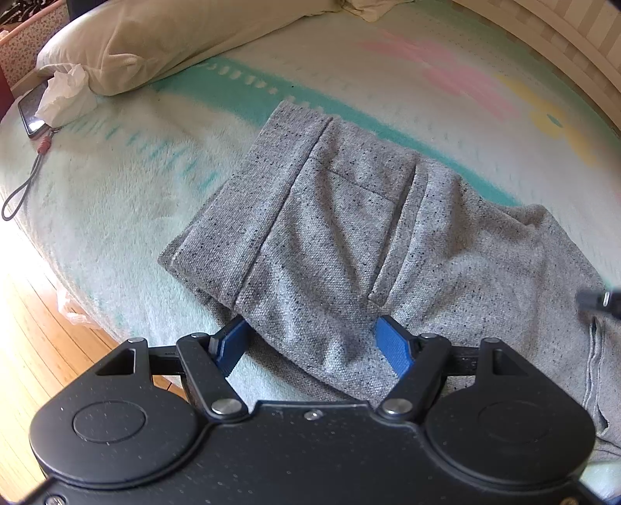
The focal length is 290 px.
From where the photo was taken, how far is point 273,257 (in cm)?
15.0

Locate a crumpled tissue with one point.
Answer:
(64, 95)

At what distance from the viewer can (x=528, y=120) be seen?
39.2cm

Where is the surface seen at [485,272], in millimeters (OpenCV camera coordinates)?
(120, 13, 183)

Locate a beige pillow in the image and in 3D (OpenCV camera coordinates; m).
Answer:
(155, 39), at (-0.160, -0.212, 0.193)

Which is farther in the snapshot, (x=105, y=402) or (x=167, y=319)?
(x=167, y=319)

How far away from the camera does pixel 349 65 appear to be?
0.329m

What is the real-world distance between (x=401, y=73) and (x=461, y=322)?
35.6 centimetres

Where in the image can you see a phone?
(33, 113)

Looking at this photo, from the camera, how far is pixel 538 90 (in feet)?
1.699

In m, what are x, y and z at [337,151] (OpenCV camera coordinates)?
(0.013, -0.069, 0.186)

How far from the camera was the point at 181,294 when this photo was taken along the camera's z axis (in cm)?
16.2

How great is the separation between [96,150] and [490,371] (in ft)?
0.998

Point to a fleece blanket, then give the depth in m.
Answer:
[128, 202], 0.180 m

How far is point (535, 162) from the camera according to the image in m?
0.327

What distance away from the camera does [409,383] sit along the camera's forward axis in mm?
70

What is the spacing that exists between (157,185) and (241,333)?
13.7cm

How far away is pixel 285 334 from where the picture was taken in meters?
0.141

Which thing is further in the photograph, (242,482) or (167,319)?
(167,319)

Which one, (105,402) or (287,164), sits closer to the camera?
(105,402)

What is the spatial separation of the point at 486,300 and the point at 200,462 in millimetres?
192
